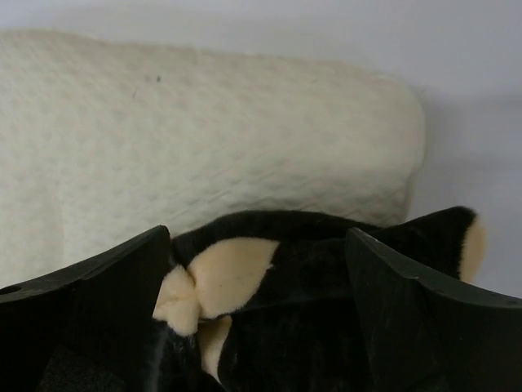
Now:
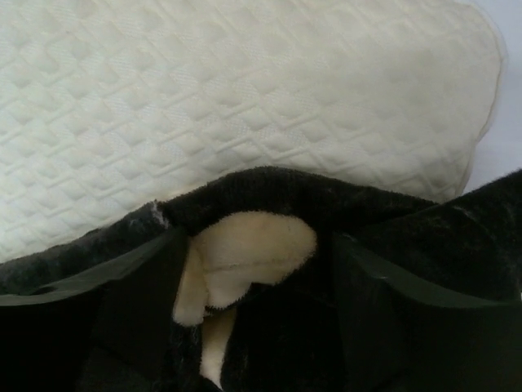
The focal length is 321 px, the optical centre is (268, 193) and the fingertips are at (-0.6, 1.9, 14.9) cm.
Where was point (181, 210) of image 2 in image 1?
[183, 243]
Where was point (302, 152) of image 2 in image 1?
[267, 198]
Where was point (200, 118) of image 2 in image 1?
[193, 179]
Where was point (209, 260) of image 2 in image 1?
[200, 281]
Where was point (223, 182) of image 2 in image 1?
[211, 223]
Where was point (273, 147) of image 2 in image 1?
[247, 196]
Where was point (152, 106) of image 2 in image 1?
[163, 173]
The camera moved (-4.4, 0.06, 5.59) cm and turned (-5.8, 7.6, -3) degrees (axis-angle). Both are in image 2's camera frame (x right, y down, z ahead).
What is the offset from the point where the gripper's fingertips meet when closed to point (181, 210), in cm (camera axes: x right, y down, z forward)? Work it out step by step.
Same point in image 1: (183, 243)
Lens distortion: small
Corrected for the turn = (183, 243) rotated by (5.8, -7.6, 3) degrees = (135, 206)
Shift in x = 135 - 181 = -46 px
Pixels from centre = 135 - 268 = -133 px
Depth = (focal length * move right - pixels from centre * move ahead) / shift = (321 * (-4.4) - (-133) * 5.59) / (-46) = (-1412.4 - (-743.47)) / (-46) = -668.93 / (-46) = 14.5 cm
Right of the camera = (x - centre x) * depth / focal length = (181 - 268) * 14.5 / 321 = -3.9 cm
Down from the camera = (y - centre y) * depth / focal length = (210 - 193) * 14.5 / 321 = 0.8 cm
Offset = (right, down, depth) - fingertips = (-3.9, 0.8, 14.5) - (-0.6, 1.9, 14.9) = (-3.3, -1.1, -0.4) cm
Would closing now pinch that exact spot? maybe
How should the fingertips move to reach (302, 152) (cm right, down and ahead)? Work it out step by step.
Same point in image 1: (267, 198)
Lens distortion: small
Corrected for the turn = (267, 198) rotated by (5.8, -7.6, 3) degrees = (225, 164)
Shift in x = 225 - 302 = -77 px
Pixels from centre = 225 - 268 = -43 px
Depth = (focal length * move right - pixels from centre * move ahead) / shift = (321 * (-4.4) - (-43) * 5.59) / (-77) = (-1412.4 - (-240.37)) / (-77) = -1172.03 / (-77) = 15.2 cm
Right of the camera = (x - centre x) * depth / focal length = (302 - 268) * 15.2 / 321 = 1.6 cm
Down from the camera = (y - centre y) * depth / focal length = (152 - 193) * 15.2 / 321 = -1.9 cm
Offset = (right, down, depth) - fingertips = (1.6, -1.9, 15.2) - (-0.6, 1.9, 14.9) = (2.2, -3.8, 0.3) cm
Would closing now pinch that exact spot? no
